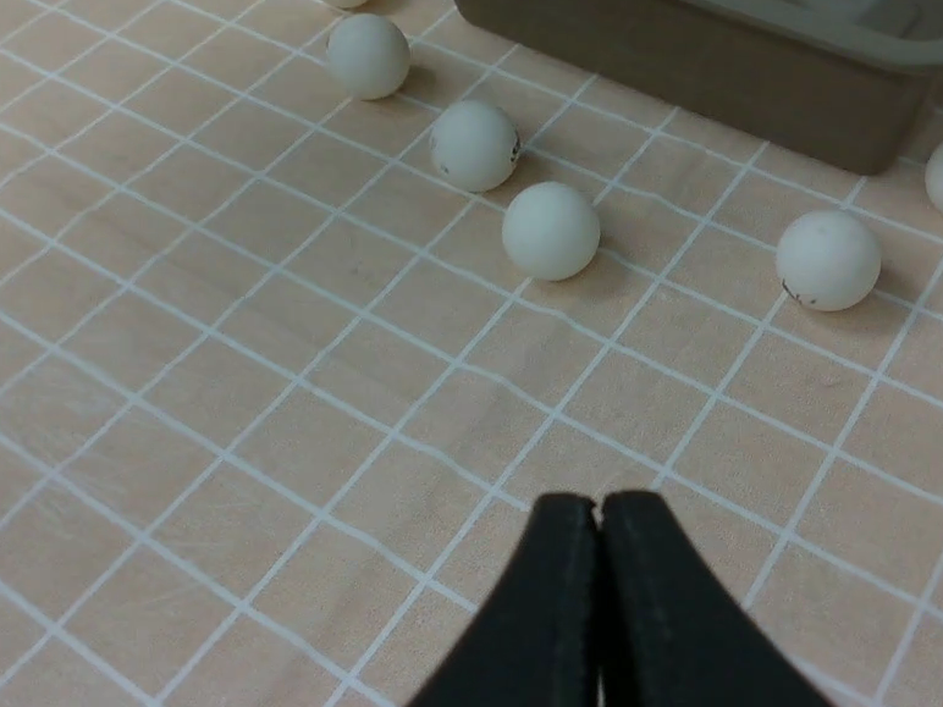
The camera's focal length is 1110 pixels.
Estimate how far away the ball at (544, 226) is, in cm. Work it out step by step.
Actual span ≈ 3.9 cm
Edges: (513, 201), (589, 262)
Span in the image = √((589 - 513)² + (262 - 201)²) = 97 px
Depth = focal length × actual span / span in the image = 1110 × 3.9 / 97 = 44.6 cm
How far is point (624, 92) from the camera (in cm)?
54.1
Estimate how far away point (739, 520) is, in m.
0.383
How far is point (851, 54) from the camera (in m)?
0.413
